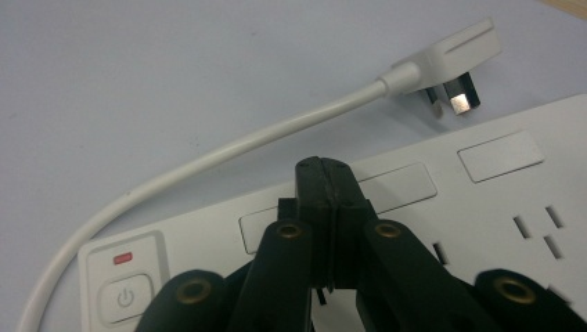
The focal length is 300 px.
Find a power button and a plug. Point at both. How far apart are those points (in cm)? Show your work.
Power button: pixel (128, 293), depth ~ 10.3 cm
Plug: pixel (439, 65), depth ~ 12.3 cm
Difference across the image ~ 14.5 cm
Depth difference = 12.3 - 10.3 = 2.0 cm
Straight-line distance = sqrt(difference across the image**2 + depth difference**2) = sqrt(14.5**2 + 2.0**2) = 14.6 cm
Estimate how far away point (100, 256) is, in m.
0.11
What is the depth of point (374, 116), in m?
0.15
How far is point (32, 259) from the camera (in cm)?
13.5
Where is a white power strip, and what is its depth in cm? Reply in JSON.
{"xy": [482, 187], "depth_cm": 11.2}
